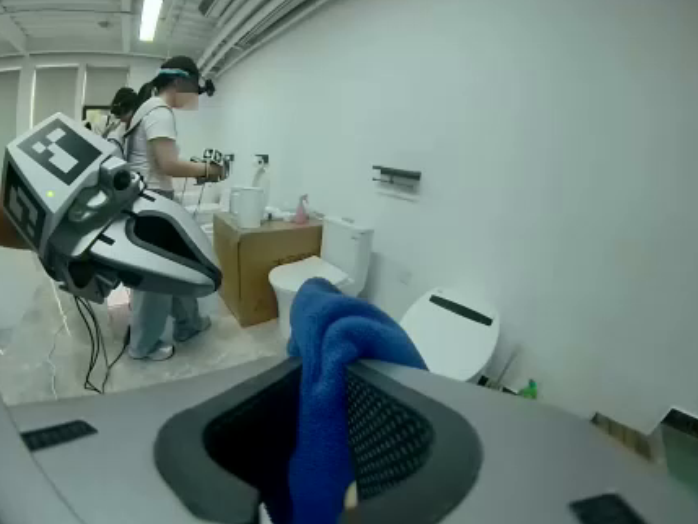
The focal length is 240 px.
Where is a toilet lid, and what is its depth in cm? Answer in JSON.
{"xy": [287, 279], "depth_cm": 140.6}
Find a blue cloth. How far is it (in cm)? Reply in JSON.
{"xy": [337, 331], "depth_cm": 10.0}
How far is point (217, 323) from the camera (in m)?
1.56
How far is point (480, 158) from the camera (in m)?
1.11
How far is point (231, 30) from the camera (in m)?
2.25
